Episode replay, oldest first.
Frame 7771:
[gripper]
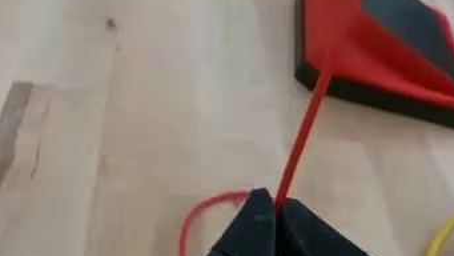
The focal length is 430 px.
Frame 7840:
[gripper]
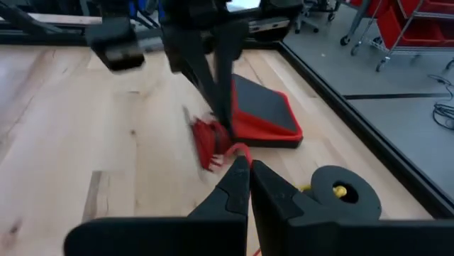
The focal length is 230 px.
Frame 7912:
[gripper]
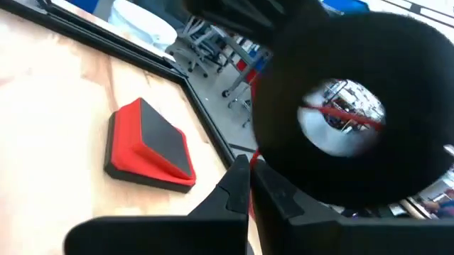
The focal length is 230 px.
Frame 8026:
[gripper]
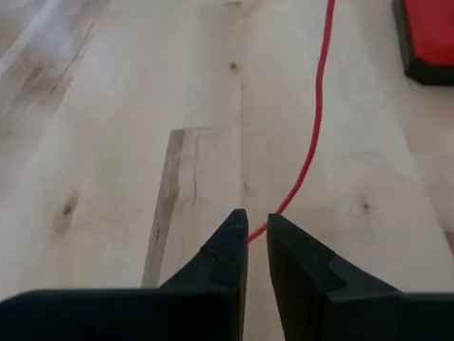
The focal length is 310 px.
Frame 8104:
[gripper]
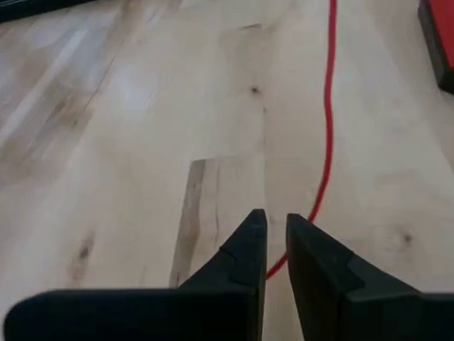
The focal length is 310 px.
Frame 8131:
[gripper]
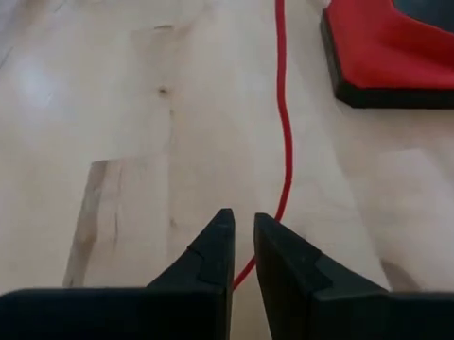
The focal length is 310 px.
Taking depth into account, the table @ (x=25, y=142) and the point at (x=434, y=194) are 22.5 cm apart.
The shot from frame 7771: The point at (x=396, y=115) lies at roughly 25.2 cm from the camera.
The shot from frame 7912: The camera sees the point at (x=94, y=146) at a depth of 25.7 cm.
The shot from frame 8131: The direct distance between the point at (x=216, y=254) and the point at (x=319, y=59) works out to 19.0 cm.
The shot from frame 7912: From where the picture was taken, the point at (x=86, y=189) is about 21.4 cm away.
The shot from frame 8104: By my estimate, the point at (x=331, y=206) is 14.0 cm from the camera.
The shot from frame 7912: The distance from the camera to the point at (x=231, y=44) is 348.7 cm.
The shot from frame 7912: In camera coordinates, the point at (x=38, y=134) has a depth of 22.4 cm.
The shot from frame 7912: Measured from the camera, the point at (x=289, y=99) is 10.1 cm away.
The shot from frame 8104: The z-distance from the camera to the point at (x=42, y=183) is 20.6 cm.
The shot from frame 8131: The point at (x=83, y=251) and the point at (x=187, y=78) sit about 13.5 cm from each other.
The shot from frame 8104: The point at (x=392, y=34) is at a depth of 21.2 cm.
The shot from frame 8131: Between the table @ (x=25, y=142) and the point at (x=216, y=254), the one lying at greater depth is the table @ (x=25, y=142).
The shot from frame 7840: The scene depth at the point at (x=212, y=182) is 25.4 cm.
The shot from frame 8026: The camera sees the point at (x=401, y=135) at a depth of 16.2 cm.
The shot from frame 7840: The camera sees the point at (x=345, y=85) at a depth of 213.4 cm.
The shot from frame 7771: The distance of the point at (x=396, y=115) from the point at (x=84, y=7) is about 19.4 cm.
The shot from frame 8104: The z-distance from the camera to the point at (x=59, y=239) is 17.2 cm.
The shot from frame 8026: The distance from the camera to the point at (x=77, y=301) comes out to 3.4 cm.
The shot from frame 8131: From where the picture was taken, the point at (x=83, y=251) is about 13.5 cm away.
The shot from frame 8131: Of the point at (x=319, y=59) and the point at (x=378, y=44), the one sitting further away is the point at (x=319, y=59).
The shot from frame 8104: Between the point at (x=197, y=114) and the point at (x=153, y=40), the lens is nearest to the point at (x=197, y=114).
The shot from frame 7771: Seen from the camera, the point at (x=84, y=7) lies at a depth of 25.7 cm.
